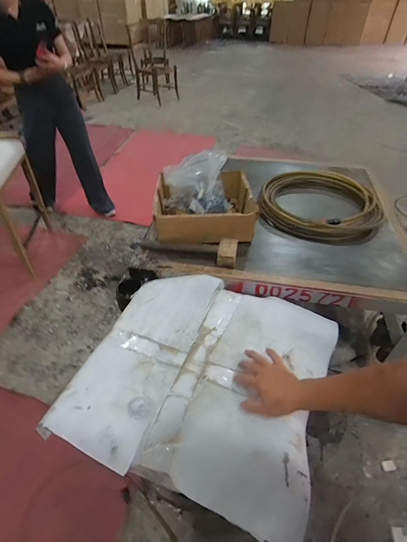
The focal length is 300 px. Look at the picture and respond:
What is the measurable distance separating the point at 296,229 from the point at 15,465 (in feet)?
4.610

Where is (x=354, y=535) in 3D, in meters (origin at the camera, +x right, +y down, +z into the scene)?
(0.484, 0.849, 0.976)

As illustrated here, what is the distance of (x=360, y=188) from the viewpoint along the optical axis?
3.894 feet

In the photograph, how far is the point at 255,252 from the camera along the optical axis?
3.173 ft

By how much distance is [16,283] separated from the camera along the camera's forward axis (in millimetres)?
1831

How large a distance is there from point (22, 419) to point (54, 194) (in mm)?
1671

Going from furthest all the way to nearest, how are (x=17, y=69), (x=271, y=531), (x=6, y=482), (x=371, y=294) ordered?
(x=17, y=69) > (x=6, y=482) > (x=371, y=294) > (x=271, y=531)

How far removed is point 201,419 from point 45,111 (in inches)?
82.67

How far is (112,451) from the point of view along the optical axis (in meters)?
0.569

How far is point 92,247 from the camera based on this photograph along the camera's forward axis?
2103 millimetres

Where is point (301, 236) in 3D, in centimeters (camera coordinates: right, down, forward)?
(32.8, -11.5, 101.4)

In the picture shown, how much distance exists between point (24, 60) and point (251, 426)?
208.2 cm

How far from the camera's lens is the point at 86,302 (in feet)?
5.723

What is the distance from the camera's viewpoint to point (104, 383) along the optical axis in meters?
0.633

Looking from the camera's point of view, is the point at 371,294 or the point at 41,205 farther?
the point at 41,205

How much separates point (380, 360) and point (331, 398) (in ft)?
2.866

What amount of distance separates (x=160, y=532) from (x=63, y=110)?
2.208m

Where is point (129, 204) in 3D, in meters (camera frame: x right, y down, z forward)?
(-0.629, -0.572, 2.594)

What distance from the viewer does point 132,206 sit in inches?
102.30

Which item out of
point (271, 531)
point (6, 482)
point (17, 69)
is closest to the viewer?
point (271, 531)

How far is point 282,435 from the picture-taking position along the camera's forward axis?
23.17 inches

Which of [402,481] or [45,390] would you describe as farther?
[45,390]

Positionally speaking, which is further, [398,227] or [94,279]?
[94,279]
